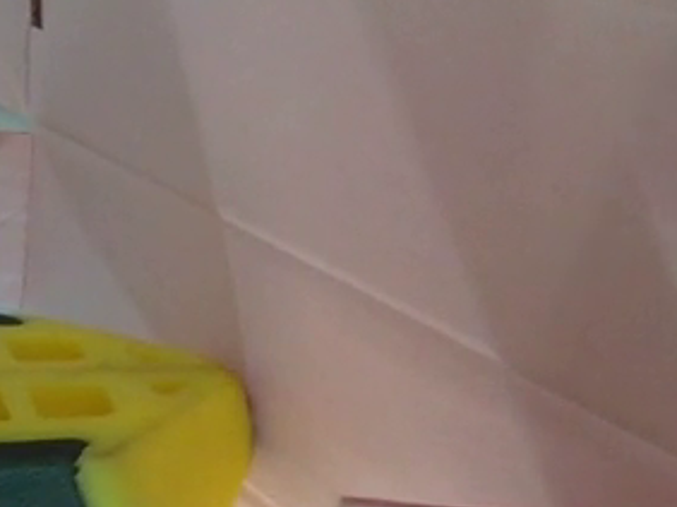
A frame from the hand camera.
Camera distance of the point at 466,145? 0.113 m.
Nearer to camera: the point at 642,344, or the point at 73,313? The point at 642,344.
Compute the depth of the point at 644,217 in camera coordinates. 0.098 m.
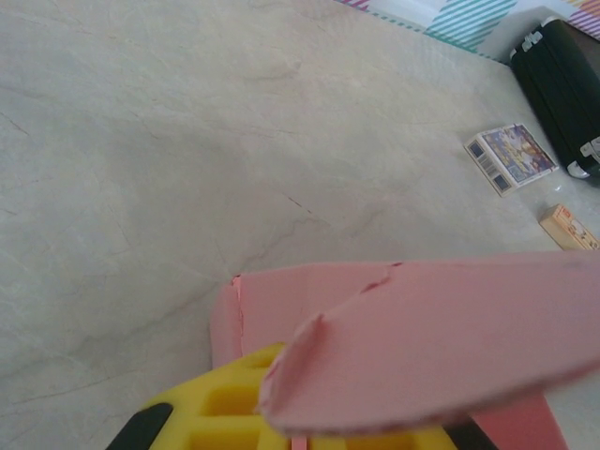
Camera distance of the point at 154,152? 0.209 m.
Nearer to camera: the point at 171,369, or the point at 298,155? The point at 171,369.
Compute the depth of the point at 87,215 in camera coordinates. 0.178 m.
